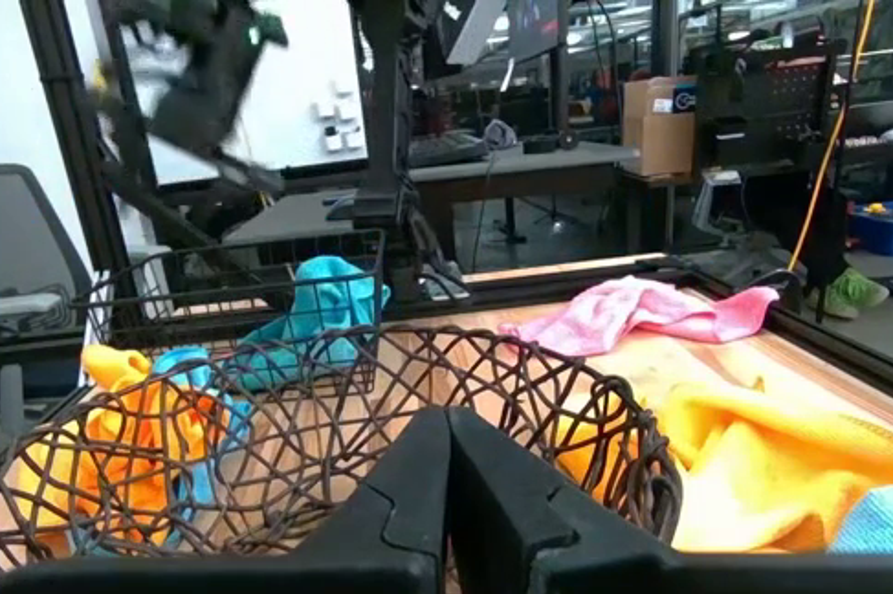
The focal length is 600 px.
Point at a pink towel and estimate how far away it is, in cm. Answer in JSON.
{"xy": [629, 303], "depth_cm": 66.6}
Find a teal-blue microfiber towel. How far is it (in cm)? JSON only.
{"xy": [336, 303], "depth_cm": 63.7}
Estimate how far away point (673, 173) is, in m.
2.687
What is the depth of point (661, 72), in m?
2.753
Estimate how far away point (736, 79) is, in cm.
232.9
